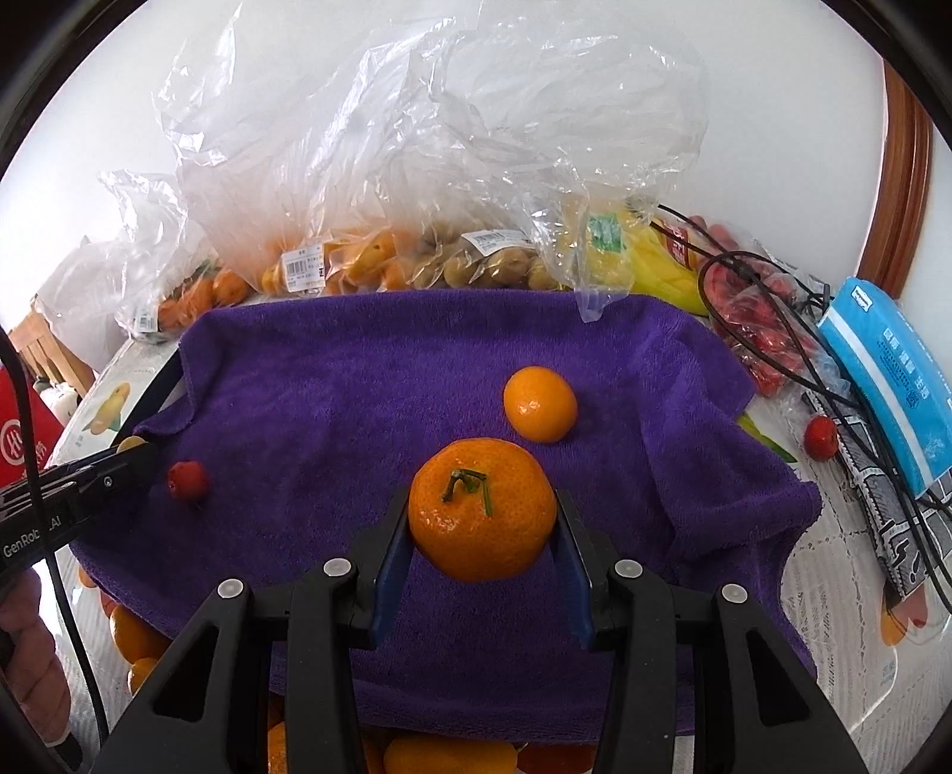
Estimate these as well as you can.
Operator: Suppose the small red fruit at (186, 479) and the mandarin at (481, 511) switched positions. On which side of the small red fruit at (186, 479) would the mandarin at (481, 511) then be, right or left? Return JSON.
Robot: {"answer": "left"}
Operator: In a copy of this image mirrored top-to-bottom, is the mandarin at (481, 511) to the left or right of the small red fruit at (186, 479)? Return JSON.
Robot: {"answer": "right"}
